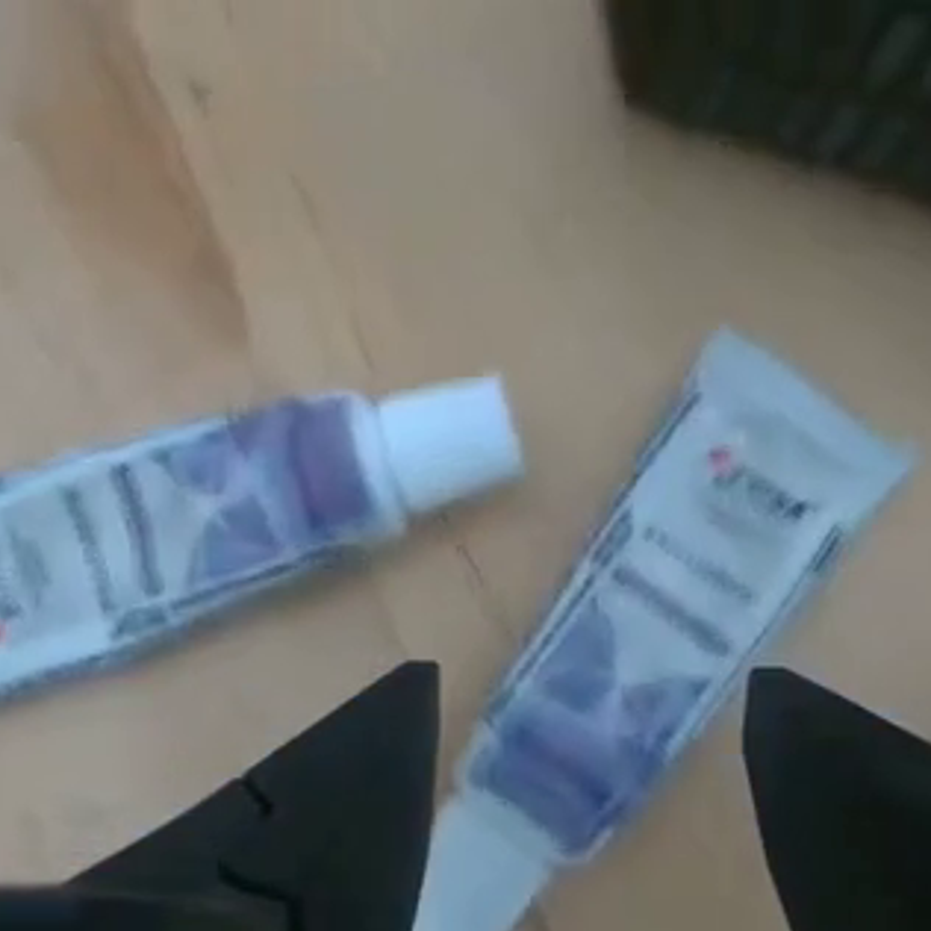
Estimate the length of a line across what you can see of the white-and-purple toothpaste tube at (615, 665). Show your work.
Physical size ≈ 2.7 cm
Endpoints: (545, 616), (702, 726)
Size in the image = √((702 − 545)² + (726 − 616)²) = 192 px
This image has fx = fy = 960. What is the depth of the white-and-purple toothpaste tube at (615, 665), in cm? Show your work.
Distance from the camera = focal length × physical size ÷ size in the image = 960 × 2.7 ÷ 192 = 13.5 cm
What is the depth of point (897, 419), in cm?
15.6
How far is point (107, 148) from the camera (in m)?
0.163
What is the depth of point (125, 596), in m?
0.139
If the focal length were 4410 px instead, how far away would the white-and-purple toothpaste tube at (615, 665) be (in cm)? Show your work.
Distance from the camera = focal length × physical size ÷ size in the image = 4410 × 2.7 ÷ 192 = 62.0 cm
